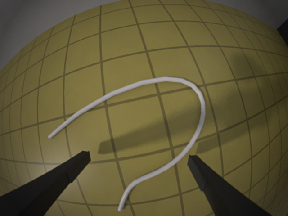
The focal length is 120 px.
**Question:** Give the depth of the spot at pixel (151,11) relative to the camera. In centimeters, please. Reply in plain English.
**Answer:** The z-distance from the camera to the spot at pixel (151,11) is 15.5 cm.

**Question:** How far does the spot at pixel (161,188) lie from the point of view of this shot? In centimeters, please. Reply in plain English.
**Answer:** The camera is separated from the spot at pixel (161,188) by 10.6 cm.

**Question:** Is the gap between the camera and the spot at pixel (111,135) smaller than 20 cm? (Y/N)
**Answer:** Y.

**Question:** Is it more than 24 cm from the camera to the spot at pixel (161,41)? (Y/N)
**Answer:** N.

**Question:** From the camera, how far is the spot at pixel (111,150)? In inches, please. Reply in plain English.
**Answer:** The estimated depth of the spot at pixel (111,150) from the camera is 4.5 in.

